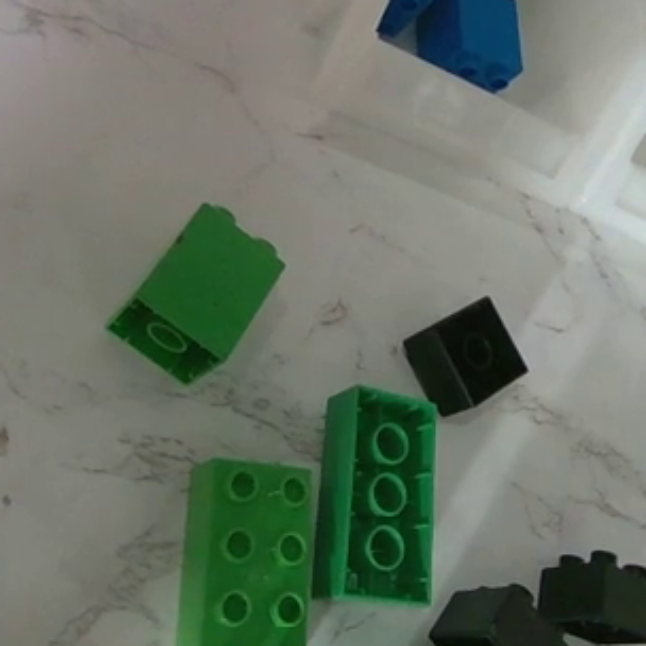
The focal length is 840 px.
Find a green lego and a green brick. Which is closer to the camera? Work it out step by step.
Green lego: pixel (375, 515), depth ≈ 25.9 cm
Green brick: pixel (185, 317), depth ≈ 23.2 cm
Depths: 23.2 < 25.9
Answer: green brick
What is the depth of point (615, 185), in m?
0.342
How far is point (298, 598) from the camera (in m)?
0.229
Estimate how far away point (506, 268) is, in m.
0.350
